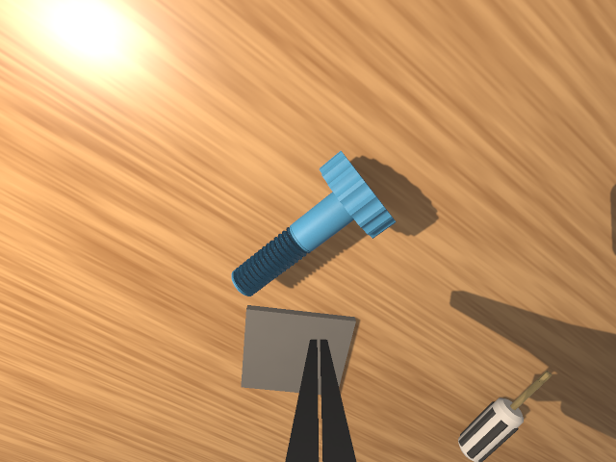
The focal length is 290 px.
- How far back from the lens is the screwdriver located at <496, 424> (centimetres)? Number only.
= 24.3
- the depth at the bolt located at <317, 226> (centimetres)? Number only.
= 15.6
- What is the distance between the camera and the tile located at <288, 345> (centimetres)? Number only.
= 22.5
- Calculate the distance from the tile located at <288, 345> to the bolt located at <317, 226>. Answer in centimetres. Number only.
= 11.5
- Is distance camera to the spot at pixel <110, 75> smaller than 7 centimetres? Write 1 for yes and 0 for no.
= 0
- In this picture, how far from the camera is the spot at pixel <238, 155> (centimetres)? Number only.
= 17.3
